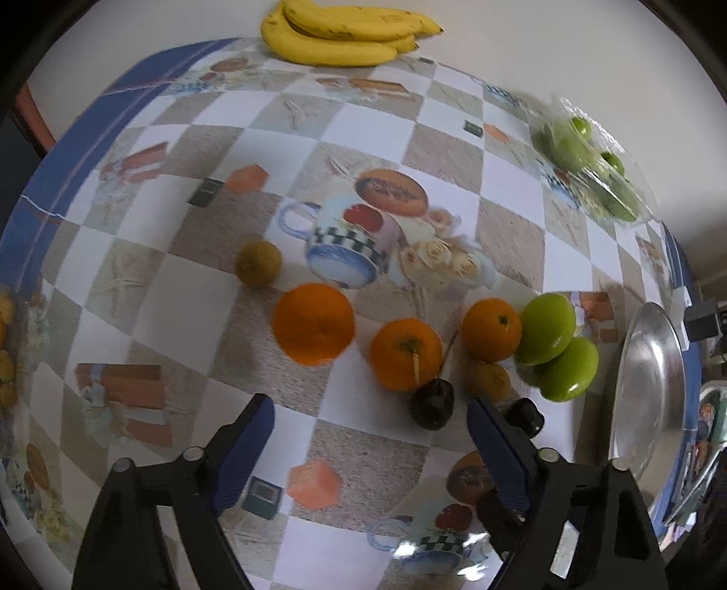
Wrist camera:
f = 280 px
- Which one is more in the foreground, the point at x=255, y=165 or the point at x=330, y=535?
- The point at x=330, y=535
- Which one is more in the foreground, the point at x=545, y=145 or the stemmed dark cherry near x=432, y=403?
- The stemmed dark cherry near x=432, y=403
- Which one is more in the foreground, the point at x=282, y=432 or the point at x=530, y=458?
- The point at x=530, y=458
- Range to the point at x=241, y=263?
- 136 mm
